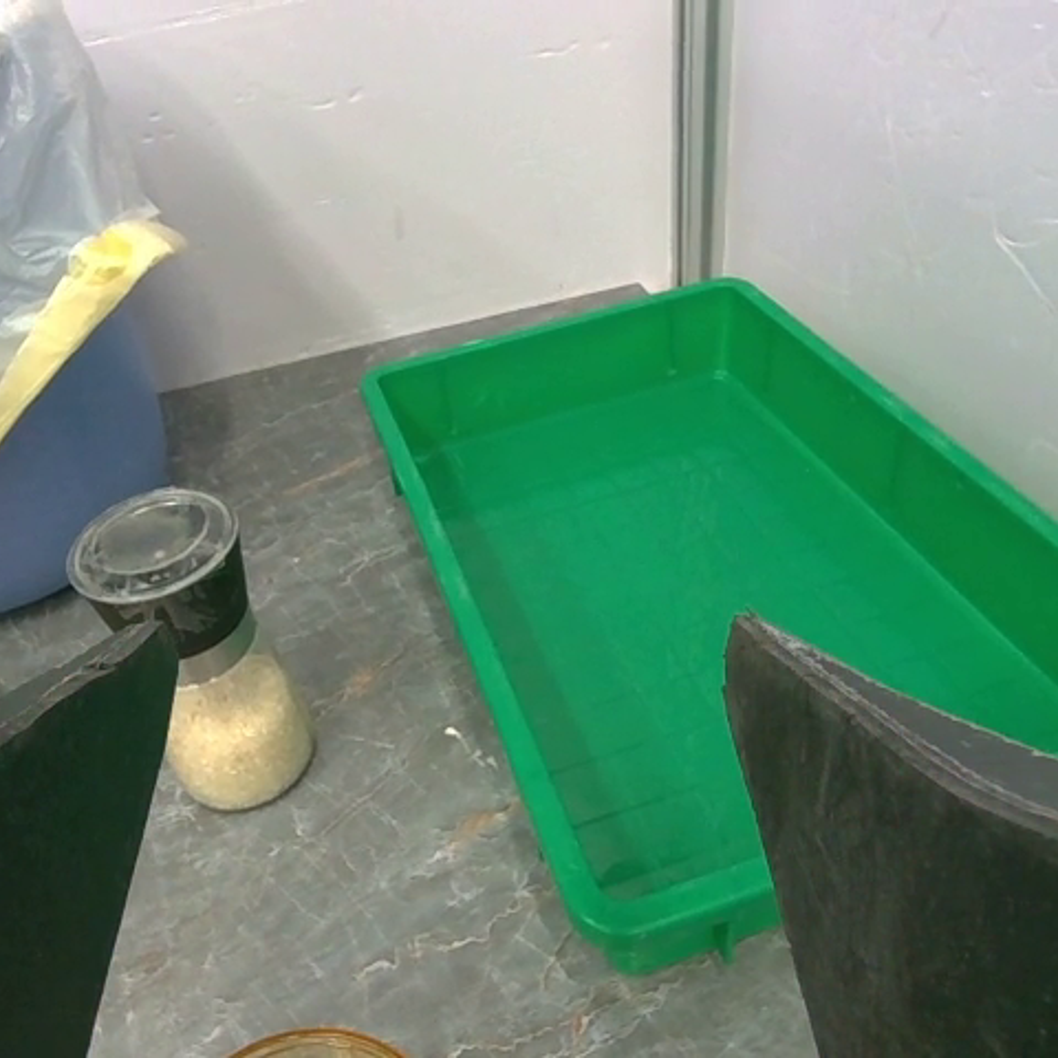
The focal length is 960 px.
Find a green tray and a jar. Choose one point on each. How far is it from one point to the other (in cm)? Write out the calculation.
Green tray: at (662, 472), depth ≈ 54.6 cm
Jar: at (157, 556), depth ≈ 33.9 cm
Gap across the image ≈ 22.9 cm
Depth gap = 54.6 - 33.9 = 20.7 cm
Straight-line distance = √(gap across the image² + depth gap²) = √(22.9² + 20.7²) = 30.9 cm
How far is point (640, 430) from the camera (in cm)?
57.9
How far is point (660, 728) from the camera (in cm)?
41.1
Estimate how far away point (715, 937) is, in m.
0.320
